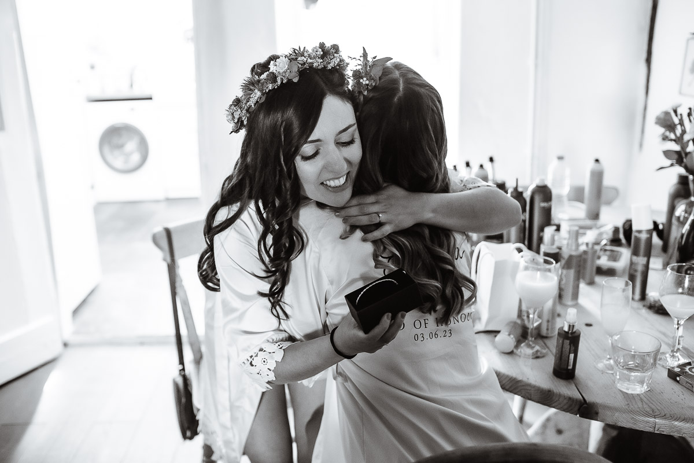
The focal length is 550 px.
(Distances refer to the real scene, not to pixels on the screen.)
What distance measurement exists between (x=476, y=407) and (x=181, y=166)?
17.4ft

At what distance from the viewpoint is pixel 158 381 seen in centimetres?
268

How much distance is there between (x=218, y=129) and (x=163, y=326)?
123 cm

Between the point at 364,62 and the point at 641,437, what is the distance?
1.46m

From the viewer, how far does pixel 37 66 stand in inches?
108

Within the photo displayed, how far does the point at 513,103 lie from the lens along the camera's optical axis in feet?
9.58

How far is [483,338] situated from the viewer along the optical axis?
4.53 feet

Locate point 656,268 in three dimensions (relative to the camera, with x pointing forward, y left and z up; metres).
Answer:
(1.79, -1.01, -0.12)

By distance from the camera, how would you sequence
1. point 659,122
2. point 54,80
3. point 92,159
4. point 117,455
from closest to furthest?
1. point 659,122
2. point 117,455
3. point 54,80
4. point 92,159

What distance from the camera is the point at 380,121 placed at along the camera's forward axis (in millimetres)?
1163

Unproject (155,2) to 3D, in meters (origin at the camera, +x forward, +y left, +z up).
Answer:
(6.05, 2.12, 2.54)

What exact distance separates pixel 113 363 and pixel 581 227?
2375 millimetres

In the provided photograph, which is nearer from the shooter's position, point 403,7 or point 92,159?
point 403,7

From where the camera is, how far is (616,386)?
3.77ft

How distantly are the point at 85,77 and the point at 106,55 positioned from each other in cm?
35

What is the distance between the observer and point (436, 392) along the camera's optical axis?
1.17m

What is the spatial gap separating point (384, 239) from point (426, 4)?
206 centimetres

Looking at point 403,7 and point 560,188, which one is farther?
point 403,7

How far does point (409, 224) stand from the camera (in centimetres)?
118

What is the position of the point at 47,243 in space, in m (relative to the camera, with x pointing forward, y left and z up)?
(2.80, 1.54, -0.06)

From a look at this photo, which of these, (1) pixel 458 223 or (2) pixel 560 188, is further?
(2) pixel 560 188

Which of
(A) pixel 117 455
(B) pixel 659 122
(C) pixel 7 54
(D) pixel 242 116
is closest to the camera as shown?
(D) pixel 242 116

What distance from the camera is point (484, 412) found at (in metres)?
1.18
